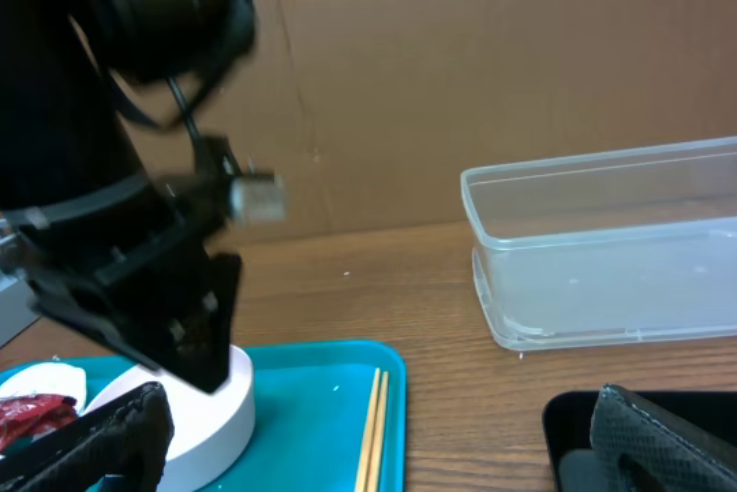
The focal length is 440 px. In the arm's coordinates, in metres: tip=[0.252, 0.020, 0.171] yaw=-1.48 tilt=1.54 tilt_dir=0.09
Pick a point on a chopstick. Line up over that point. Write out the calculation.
Chopstick: pixel (376, 418)
Spot straight below the gripper: below the picture
Gap right in the picture ≈ -0.030 m
Gap up in the picture ≈ 0.161 m
Picture right, in the arm's axes = (cos(yaw), sin(yaw)) = (cos(-1.48), sin(-1.48)) = (0.091, -0.996)
Picture up, in the arm's axes = (-sin(yaw), cos(yaw)) = (0.996, 0.091)
Move = gap right × picture right + gap up × picture up = -0.030 × (0.091, -0.996) + 0.161 × (0.996, 0.091) = (0.158, 0.045) m
New position = tip + move = (0.252, 0.020) + (0.158, 0.045) = (0.410, 0.065) m
Length of the move = √(0.158² + 0.045²) = 0.164 m
Lined up before the move (within 0.02 m)? 0.164 ≥ 0.02, so no
